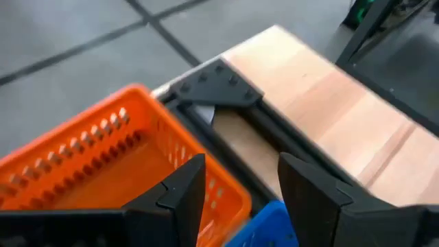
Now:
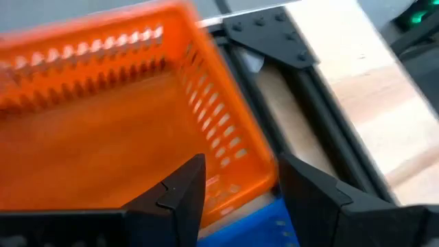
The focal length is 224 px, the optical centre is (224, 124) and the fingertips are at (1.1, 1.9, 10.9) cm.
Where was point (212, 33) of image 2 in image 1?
[164, 100]
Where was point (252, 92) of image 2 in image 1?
[212, 139]
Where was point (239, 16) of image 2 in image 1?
[184, 78]
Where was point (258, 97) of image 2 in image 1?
[218, 141]
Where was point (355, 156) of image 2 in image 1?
[326, 170]
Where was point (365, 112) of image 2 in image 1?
[322, 123]
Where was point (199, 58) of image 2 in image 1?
[162, 123]
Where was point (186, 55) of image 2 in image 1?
[153, 124]
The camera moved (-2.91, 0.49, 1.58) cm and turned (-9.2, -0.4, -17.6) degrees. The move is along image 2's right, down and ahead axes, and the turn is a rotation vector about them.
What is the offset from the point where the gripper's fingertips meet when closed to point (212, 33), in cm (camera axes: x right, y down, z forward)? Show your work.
In image 1: (164, 100)
Lens distortion: small
Without the rotation = (164, 100) rotated by (9.2, 0.4, 17.6) degrees = (179, 46)
Shift in x = 179 - 212 = -33 px
Pixels from centre = 179 - 224 = -45 px
Depth = (focal length × move right - pixels from centre × move ahead) / shift = (224 × (-2.91) - (-45) × 1.58) / (-33) = (-651.84 - (-71.1)) / (-33) = -580.74 / (-33) = 17.6 cm
Right of the camera = (x - centre x) × depth / focal length = (212 - 224) × 17.6 / 224 = -0.9 cm
Down from the camera = (y - centre y) × depth / focal length = (33 - 124) × 17.6 / 224 = -7.2 cm
From the fingertips = (right, down, depth) - fingertips = (-0.9, -7.2, 17.6) - (1.1, 1.9, 10.9) = (-2.0, -9.1, 6.7) cm
Between the fingers? no
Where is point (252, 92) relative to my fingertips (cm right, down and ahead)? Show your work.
In image 1: (212, 139)
Lens distortion: small
Without the rotation = (212, 139) rotated by (9.2, 0.4, 17.6) degrees = (215, 99)
Shift in x = 215 - 252 = -37 px
Pixels from centre = 215 - 224 = -9 px
Depth = (focal length × move right - pixels from centre × move ahead) / shift = (224 × (-2.91) - (-9) × 1.58) / (-37) = (-651.84 - (-14.22)) / (-37) = -637.62 / (-37) = 17.2 cm
Right of the camera = (x - centre x) × depth / focal length = (252 - 224) × 17.2 / 224 = 2.1 cm
Down from the camera = (y - centre y) × depth / focal length = (92 - 124) × 17.2 / 224 = -2.5 cm
From the fingertips = (right, down, depth) - fingertips = (2.1, -2.5, 17.2) - (1.1, 1.9, 10.9) = (1.0, -4.4, 6.3) cm
Between the fingers? no
